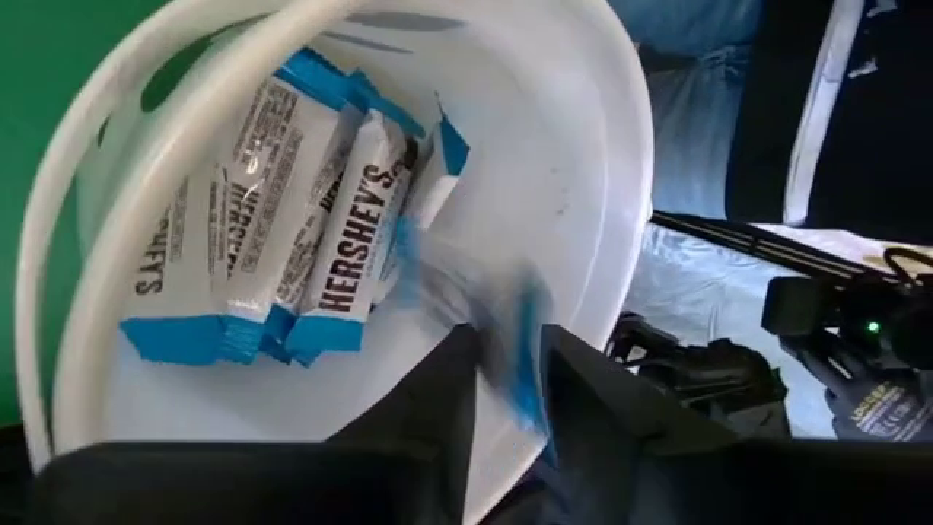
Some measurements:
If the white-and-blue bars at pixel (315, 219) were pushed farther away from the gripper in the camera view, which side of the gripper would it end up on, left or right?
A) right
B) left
B
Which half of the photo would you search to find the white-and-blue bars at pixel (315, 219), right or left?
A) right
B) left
B
